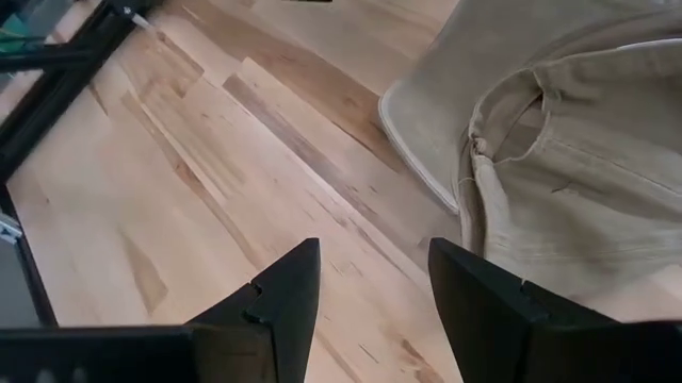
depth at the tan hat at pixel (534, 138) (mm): 238
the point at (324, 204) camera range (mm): 294
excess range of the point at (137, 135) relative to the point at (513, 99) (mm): 182
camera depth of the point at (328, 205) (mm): 292
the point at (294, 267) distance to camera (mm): 82
